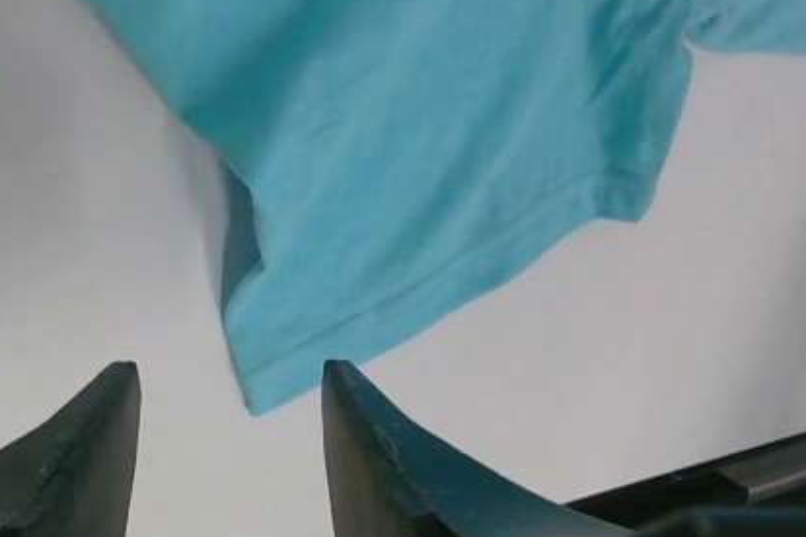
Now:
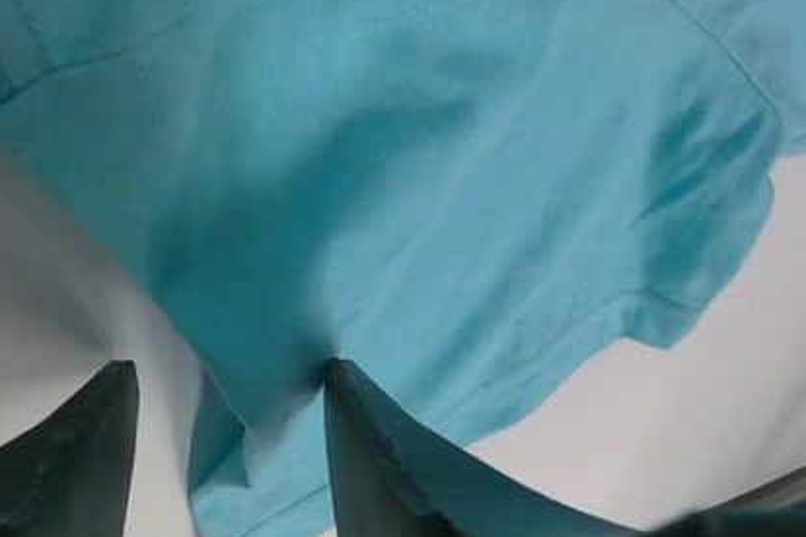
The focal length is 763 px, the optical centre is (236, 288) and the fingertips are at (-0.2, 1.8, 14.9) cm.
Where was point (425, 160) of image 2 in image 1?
[386, 24]
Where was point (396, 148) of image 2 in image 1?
[361, 12]
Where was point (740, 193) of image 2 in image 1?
[662, 59]
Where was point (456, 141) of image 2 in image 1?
[410, 10]
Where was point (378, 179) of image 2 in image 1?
[350, 38]
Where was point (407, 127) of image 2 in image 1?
out of view
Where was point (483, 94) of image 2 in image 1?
out of view
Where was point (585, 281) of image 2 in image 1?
[550, 154]
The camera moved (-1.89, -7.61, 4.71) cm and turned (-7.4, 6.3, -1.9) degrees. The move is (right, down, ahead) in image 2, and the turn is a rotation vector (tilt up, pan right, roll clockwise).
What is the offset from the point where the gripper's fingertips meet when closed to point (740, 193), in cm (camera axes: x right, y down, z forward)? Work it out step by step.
Match in image 1: (662, 59)
Lens distortion: small
Corrected for the turn = (662, 59) rotated by (7.4, -6.3, 1.9) degrees = (583, -24)
Parallax in y = -24 − 193 = -217 px
Pixels from centre = -24 − 288 = -312 px
Depth = (focal length × move down − pixels from centre × move ahead) ÷ parallax = (763 × (-7.61) − (-312) × 4.71) ÷ (-217) = (-5806.43 − (-1469.52)) ÷ (-217) = -4336.91 ÷ (-217) = 20.0 cm
Right of the camera ≈ 13.4 cm
Down from the camera ≈ -2.5 cm
Offset = (right, down, depth) − fingertips = (13.4, -2.5, 20.0) − (-0.2, 1.8, 14.9) = (13.6, -4.3, 5.1) cm
Would the fingertips close on that exact spot? no
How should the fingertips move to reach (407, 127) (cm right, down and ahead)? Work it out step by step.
Match in image 1: out of view, so can't triangulate
Depth by eye ≈ 15.0 cm
Right of the camera = (x − centre x) × depth ÷ focal length = (407 − 236) × 15.0 ÷ 763 = 3.4 cm
Down from the camera = (y − centre y) × depth ÷ focal length = (127 − 288) × 15.0 ÷ 763 = -3.2 cm
Offset = (right, down, depth) − fingertips = (3.4, -3.2, 15.0) − (-0.2, 1.8, 14.9) = (3.6, -5.0, 0.1) cm
Would the fingertips close on that exact spot? no
